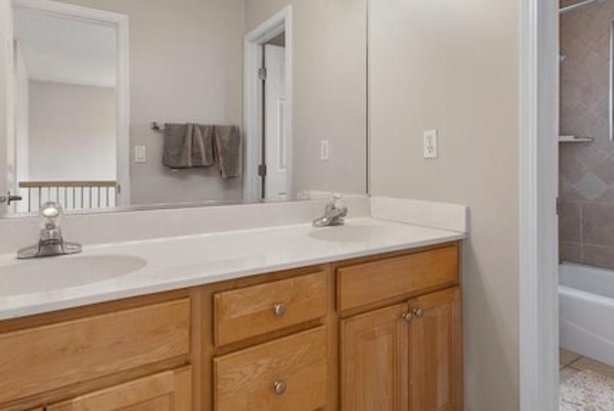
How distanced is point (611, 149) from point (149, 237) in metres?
2.92

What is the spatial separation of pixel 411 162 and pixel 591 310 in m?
1.37

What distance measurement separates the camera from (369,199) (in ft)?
6.25

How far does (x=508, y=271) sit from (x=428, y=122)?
2.08 feet

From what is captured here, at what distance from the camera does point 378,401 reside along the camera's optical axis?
1.32 metres

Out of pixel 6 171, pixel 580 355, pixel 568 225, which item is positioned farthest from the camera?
pixel 568 225

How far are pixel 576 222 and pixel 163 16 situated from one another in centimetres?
301

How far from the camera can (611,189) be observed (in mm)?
2648

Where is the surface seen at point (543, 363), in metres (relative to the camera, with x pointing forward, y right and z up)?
(1.31, 0.76, -0.50)

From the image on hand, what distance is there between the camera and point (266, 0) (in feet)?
5.32

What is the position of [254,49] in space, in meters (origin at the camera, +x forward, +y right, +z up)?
(1.62, -0.22, 0.66)

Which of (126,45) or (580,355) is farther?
(580,355)

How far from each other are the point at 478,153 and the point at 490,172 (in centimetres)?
8

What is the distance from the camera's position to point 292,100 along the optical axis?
1765mm

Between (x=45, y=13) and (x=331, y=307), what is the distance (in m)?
1.28

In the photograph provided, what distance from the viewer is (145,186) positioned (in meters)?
1.45

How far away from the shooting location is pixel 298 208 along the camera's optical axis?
1.76m

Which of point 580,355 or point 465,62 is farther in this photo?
point 580,355

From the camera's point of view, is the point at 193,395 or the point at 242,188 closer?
the point at 193,395

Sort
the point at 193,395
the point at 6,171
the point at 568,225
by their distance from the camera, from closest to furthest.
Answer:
the point at 193,395 < the point at 6,171 < the point at 568,225

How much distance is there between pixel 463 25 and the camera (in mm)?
1417

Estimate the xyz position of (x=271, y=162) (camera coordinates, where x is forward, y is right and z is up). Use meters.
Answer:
(1.71, -0.15, 0.19)

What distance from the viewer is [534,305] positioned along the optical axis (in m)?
1.30
